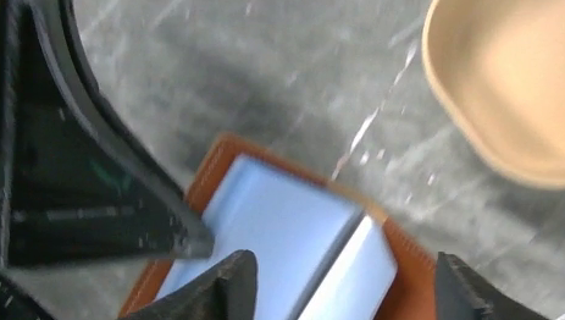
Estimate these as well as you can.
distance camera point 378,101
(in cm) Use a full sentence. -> Seen from the camera, point 378,101 lies at a depth of 27.0 cm.
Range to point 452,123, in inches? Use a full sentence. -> The estimated depth of point 452,123 from the camera is 10.0 in.
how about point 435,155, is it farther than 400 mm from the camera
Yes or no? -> No.
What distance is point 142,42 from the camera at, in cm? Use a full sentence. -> Measured from the camera, point 142,42 is 33.2 cm away.
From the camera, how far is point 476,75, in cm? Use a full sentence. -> The estimated depth of point 476,75 from the camera is 25.0 cm.
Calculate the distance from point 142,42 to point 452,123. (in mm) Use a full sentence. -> The distance from point 142,42 to point 452,123 is 188 mm.
